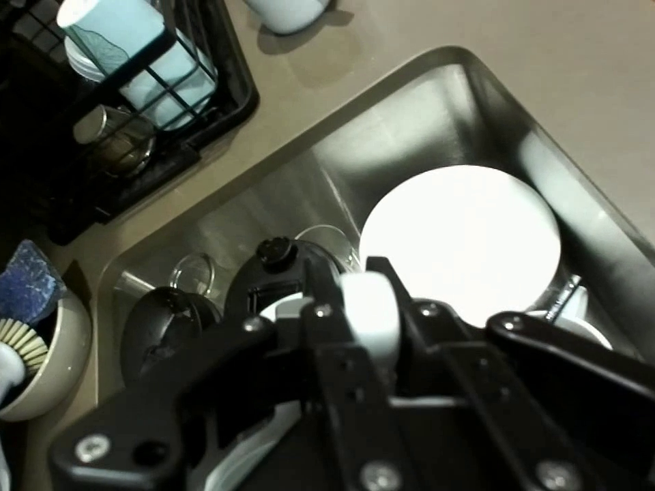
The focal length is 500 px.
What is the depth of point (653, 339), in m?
0.325
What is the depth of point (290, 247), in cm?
35.1
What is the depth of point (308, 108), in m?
0.443
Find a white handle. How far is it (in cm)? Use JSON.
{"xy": [370, 314], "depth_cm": 13.4}
